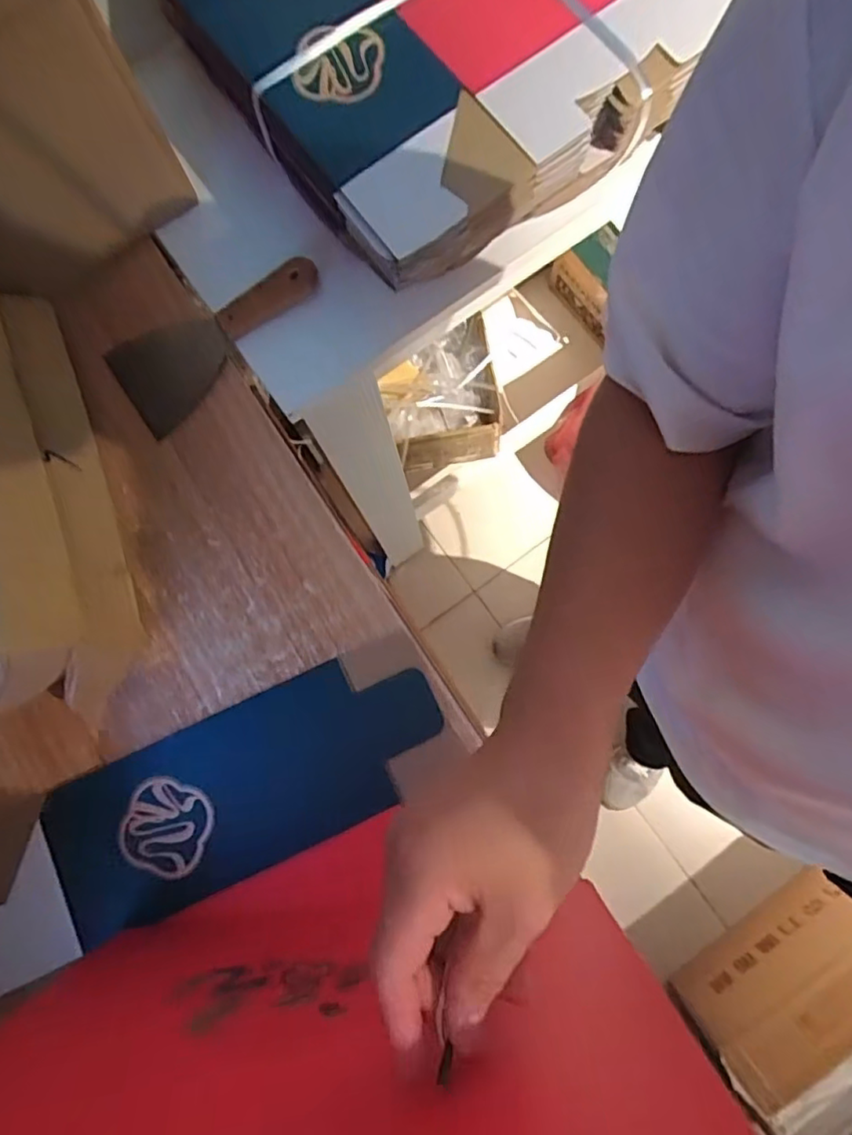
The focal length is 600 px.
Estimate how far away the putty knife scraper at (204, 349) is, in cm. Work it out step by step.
Endpoints: (128, 399), (319, 276)
True size ≈ 19.5 cm
Apparent size = √((319 - 128)² + (399 - 276)²) = 227 px
Distance from the camera = focal length × true size / apparent size = 600 × 19.5 / 227 = 51.5 cm
